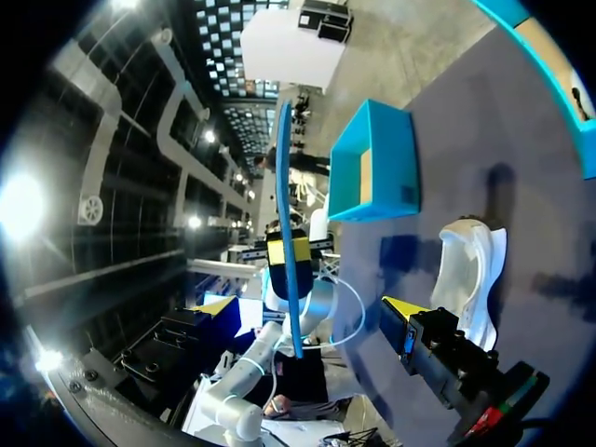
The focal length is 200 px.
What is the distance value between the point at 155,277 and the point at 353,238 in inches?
244.17

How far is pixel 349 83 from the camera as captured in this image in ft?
10.48

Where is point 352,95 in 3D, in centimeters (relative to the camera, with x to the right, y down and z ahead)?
(78.4, -253.4, 304.0)

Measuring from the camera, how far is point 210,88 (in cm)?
506.1

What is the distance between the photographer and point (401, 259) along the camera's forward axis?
48.9 centimetres

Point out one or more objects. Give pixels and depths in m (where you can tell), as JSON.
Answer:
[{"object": "insole", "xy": [287, 280]}, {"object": "shoe", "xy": [470, 280], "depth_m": 0.232}]

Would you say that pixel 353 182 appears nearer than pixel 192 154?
Yes

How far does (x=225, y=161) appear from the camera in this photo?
724.9 cm

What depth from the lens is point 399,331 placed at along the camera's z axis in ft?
0.27

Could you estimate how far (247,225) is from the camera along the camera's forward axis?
7.37m

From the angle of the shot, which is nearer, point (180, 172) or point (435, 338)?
point (435, 338)

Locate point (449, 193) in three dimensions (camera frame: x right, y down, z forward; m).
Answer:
(0.288, -0.075, 0.331)

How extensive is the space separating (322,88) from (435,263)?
22.403 ft

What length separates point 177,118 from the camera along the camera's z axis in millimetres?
4169

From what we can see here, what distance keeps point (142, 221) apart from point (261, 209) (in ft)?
14.22

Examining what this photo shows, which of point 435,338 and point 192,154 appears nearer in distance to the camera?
point 435,338

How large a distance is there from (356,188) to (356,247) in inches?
9.64

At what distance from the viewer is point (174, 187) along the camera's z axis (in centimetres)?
493.4
